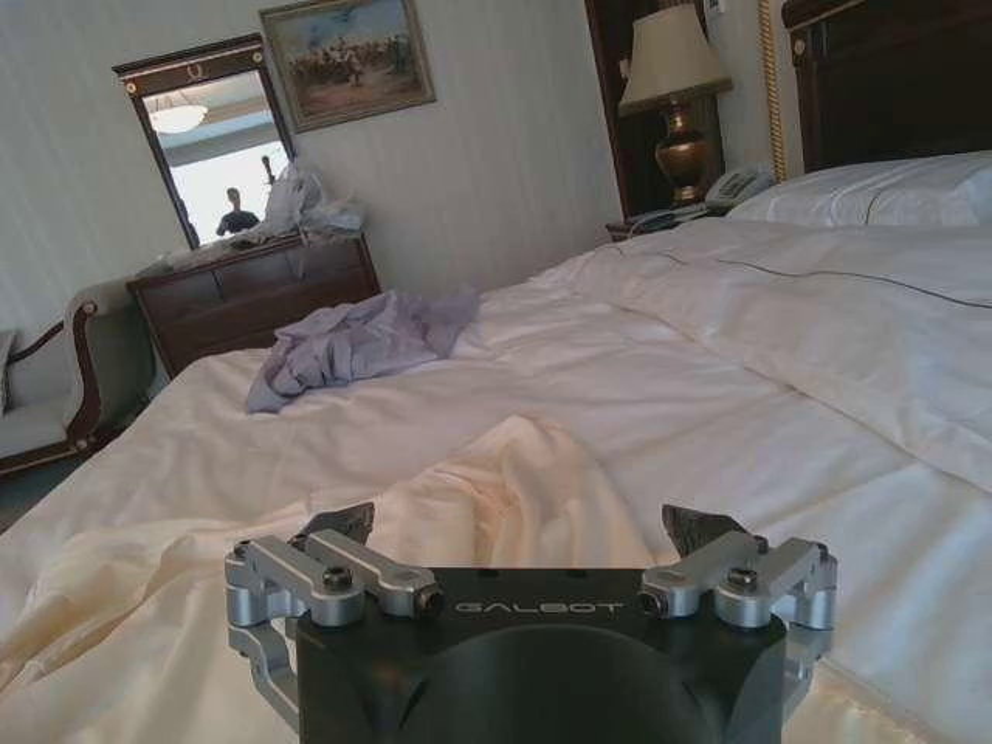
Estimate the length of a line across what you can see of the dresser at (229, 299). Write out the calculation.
Real size ≈ 112.5 cm
Edge pixels: (148, 325), (369, 256)
Size in pixels = sqrt((369 - 148)^2 + (325 - 256)^2) = 232 px
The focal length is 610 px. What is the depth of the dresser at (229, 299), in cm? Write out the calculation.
Distance from the camera = focal length * real size / size in pixels = 610 * 112.5 / 232 = 295.8 cm
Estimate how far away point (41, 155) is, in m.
3.092
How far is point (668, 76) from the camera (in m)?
2.214
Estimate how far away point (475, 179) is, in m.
3.544
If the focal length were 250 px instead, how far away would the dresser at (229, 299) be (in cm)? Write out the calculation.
Distance from the camera = focal length * real size / size in pixels = 250 * 112.5 / 232 = 121.2 cm
